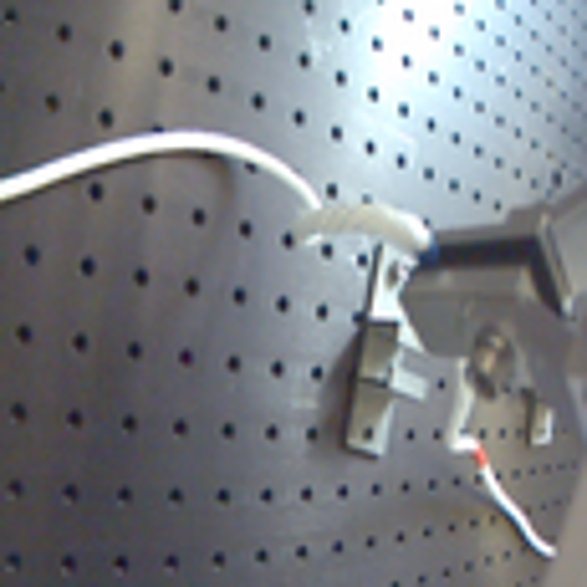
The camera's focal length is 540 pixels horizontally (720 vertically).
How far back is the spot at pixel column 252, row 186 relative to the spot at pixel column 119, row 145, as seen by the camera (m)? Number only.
0.041
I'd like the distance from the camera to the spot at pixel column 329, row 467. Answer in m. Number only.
0.285
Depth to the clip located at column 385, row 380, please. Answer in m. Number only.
0.275
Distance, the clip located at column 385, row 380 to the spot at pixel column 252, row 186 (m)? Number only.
0.101
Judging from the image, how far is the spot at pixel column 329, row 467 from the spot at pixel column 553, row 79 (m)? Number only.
0.323
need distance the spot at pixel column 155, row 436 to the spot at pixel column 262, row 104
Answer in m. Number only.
0.133
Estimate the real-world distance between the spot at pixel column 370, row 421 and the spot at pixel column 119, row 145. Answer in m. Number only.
0.173
